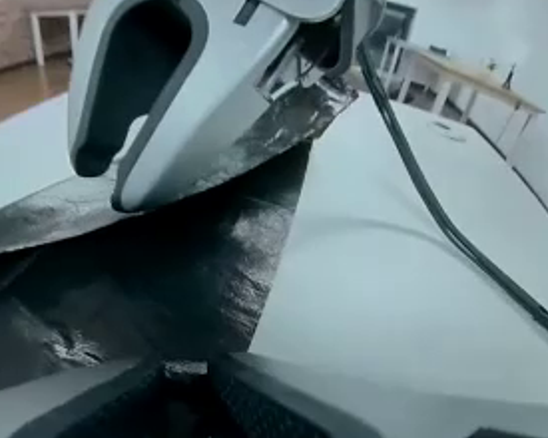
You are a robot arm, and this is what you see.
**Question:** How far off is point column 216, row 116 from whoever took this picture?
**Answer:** 4.1 in

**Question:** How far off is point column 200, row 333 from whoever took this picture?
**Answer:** 5.1 in

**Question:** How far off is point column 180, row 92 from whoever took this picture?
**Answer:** 3.9 in

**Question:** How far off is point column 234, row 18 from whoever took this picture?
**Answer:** 3.7 in

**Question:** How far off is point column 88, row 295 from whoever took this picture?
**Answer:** 4.9 in

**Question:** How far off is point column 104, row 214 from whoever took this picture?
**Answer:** 6.5 in

